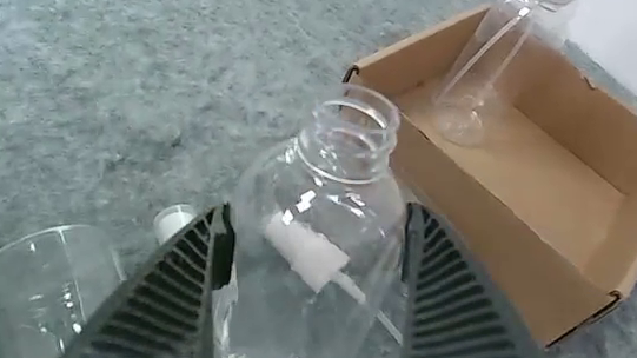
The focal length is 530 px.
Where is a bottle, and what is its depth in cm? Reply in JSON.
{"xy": [318, 204], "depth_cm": 12.0}
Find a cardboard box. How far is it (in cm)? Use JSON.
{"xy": [562, 201], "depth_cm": 31.3}
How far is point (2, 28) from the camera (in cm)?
26.3
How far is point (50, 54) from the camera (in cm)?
26.3
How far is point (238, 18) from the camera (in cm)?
33.3
